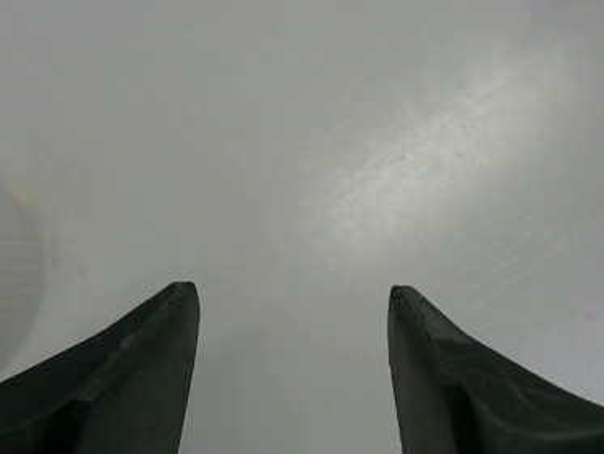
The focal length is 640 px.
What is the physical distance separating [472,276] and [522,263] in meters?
0.032

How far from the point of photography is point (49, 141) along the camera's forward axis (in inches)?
14.42

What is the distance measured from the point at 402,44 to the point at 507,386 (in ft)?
1.065

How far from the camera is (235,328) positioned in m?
0.363

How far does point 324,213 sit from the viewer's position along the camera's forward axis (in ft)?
1.213

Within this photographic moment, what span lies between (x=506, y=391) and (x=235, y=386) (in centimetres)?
29.4

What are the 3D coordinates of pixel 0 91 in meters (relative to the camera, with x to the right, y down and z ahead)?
(-0.174, -0.078, 0.367)

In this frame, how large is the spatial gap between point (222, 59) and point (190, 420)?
209mm

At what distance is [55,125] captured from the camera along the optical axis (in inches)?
14.45

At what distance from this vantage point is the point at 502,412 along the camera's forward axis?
0.237 ft

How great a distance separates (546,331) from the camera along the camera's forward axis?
0.371 metres

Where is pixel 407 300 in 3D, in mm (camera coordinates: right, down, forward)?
(22, 15, 133)

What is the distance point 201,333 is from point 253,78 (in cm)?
15.1

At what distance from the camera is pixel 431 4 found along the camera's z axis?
382mm

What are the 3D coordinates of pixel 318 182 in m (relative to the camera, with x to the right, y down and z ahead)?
(0.010, -0.026, 0.371)

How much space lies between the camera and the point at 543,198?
1.234ft

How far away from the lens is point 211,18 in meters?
0.375
